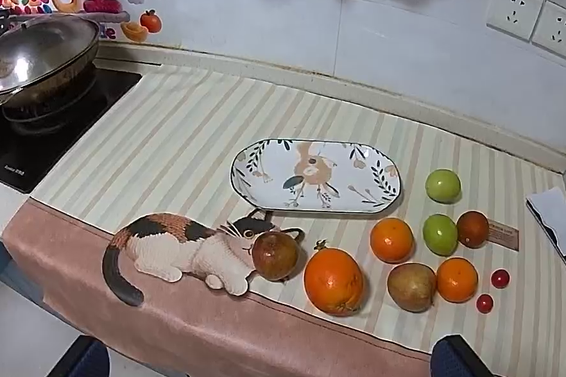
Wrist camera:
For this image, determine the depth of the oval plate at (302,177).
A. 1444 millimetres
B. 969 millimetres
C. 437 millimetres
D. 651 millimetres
D
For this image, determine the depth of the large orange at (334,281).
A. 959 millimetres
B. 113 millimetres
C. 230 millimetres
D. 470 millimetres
D
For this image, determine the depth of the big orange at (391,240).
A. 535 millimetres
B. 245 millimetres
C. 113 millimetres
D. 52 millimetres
A
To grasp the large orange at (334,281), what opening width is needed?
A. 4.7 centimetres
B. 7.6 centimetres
B
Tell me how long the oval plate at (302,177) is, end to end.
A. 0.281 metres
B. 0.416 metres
A
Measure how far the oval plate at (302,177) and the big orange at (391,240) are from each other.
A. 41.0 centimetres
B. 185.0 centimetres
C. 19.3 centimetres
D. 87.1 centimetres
C
